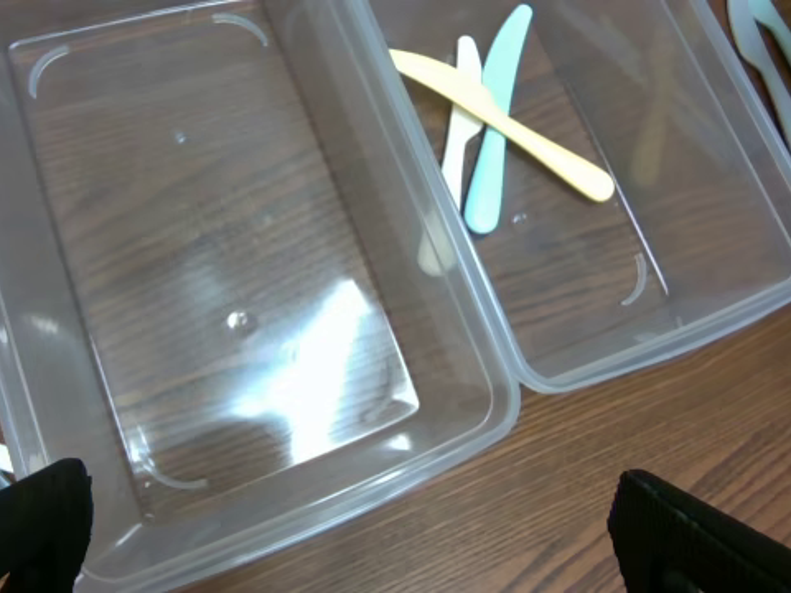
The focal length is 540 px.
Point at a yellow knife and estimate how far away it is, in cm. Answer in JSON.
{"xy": [430, 73], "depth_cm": 34.1}
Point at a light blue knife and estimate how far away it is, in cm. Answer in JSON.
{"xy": [508, 46], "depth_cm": 36.6}
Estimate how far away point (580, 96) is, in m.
0.374
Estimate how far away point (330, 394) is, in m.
0.303
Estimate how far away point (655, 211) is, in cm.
34.8
